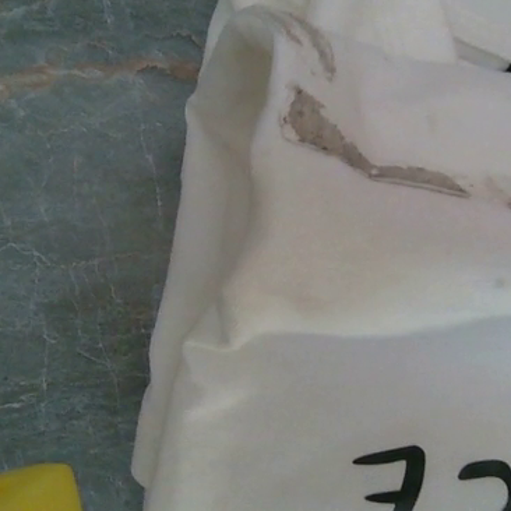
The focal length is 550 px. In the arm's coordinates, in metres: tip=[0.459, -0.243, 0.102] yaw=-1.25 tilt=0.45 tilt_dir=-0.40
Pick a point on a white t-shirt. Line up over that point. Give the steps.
White t-shirt: pixel (453, 331)
Where the gripper would land: (286, 393)
Error right in the image ≈ 0.043 m
Error up in the image ≈ 0.013 m
Image right, in the arm's axes = (cos(yaw), sin(yaw)) = (cos(-1.25), sin(-1.25)) = (0.315, -0.949)
Image up, in the arm's axes = (-sin(yaw), cos(yaw)) = (0.949, 0.315)
Move = error right · image right + error up · image up = 0.043 · (0.315, -0.949) + 0.013 · (0.949, 0.315) = (0.026, -0.037) m
New position = tip + move = (0.459, -0.243) + (0.026, -0.037) = (0.485, -0.280) m
Distance to move = √(0.026² + (-0.037)²) = 0.045 m
Lined up before moving (within 0.02 m)? 0.045 ≥ 0.02, so no
